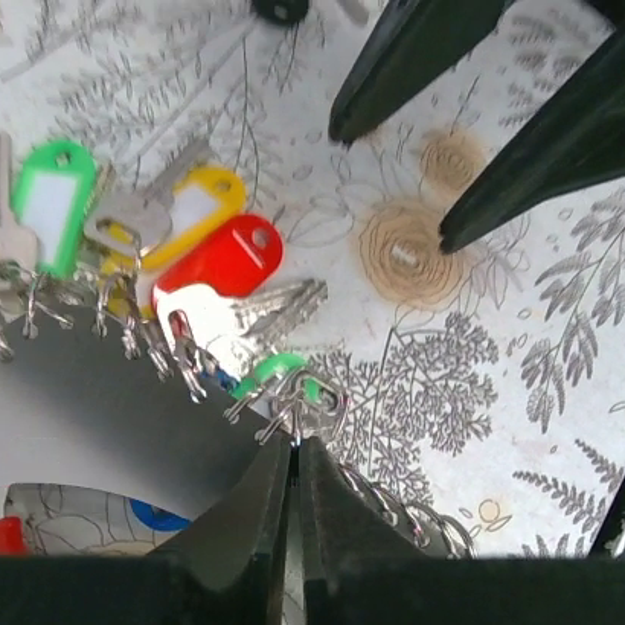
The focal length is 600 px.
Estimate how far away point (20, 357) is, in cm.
15.8
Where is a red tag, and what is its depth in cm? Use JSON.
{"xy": [240, 252], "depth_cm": 18.5}
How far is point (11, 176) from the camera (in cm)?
17.8
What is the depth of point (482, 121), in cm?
22.6
